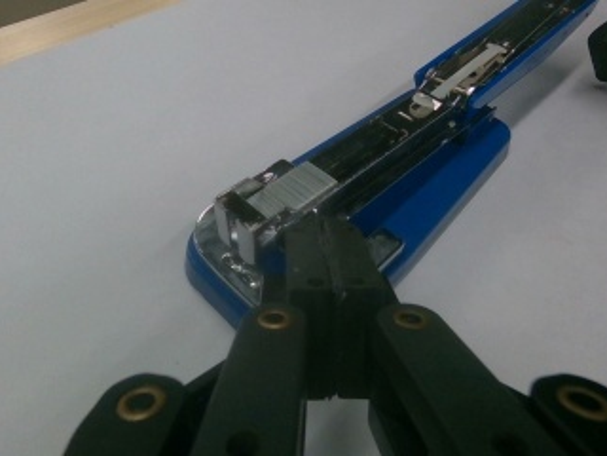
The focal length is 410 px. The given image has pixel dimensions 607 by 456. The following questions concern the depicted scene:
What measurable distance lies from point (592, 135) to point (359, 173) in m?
0.13

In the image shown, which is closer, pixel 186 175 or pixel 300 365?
pixel 300 365

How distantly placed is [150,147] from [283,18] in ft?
0.43

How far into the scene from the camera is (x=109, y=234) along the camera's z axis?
0.456 feet

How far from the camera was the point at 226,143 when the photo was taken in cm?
17.2

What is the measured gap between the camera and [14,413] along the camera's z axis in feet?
0.33

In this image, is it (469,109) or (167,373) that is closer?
(167,373)

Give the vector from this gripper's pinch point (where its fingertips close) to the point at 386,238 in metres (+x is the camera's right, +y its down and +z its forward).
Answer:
(0.021, -0.003, 0.012)

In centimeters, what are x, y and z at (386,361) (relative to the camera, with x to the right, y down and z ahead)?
(1.3, 2.1, 6.6)

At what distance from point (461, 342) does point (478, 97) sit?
11.1 centimetres

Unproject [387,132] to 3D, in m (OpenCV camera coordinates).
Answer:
(0.026, -0.030, 0.131)

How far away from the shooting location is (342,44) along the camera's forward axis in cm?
22.7

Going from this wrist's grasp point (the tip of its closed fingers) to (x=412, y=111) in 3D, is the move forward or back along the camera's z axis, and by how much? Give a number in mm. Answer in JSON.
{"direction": "forward", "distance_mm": 25}

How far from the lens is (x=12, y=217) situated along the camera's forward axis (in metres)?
0.14

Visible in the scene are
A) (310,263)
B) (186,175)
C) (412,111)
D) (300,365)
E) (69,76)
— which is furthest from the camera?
(69,76)

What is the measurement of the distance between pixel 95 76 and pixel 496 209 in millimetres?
194

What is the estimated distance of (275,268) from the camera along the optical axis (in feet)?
0.30

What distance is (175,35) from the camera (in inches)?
9.04

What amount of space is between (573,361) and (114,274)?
5.45 inches

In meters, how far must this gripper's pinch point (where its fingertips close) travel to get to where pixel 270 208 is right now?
0.03

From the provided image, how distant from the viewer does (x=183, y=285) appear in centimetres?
12.8

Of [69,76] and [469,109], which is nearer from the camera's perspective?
[469,109]

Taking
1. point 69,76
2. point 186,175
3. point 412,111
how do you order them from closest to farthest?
point 412,111
point 186,175
point 69,76

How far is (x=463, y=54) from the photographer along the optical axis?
160mm

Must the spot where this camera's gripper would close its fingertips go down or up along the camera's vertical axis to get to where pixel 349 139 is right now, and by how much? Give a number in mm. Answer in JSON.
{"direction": "up", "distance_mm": 33}

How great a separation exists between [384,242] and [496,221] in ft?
0.17

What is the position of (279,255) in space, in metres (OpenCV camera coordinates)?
(-0.005, 0.006, 0.091)
